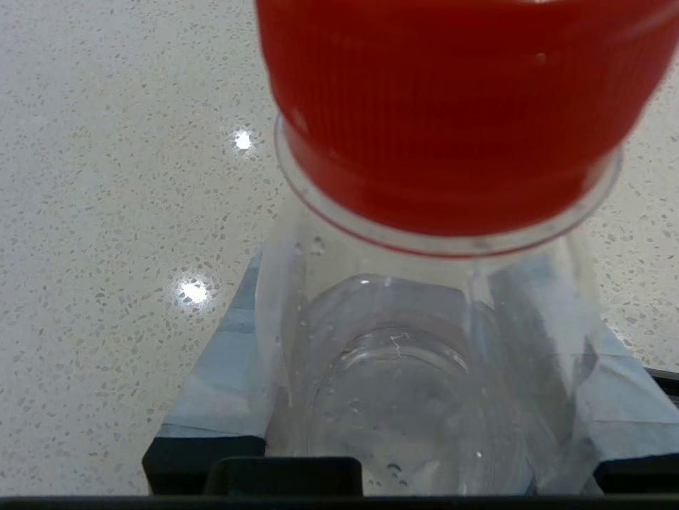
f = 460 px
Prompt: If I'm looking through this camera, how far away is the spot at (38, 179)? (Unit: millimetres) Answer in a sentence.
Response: Looking through the camera, the spot at (38, 179) is about 324 millimetres away.

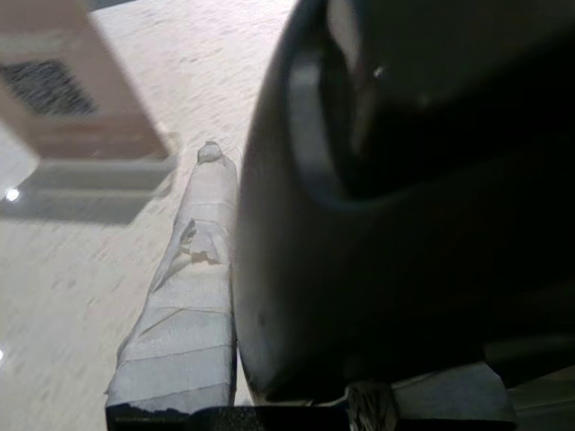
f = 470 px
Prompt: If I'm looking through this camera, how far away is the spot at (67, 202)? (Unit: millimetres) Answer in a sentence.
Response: Looking through the camera, the spot at (67, 202) is about 292 millimetres away.

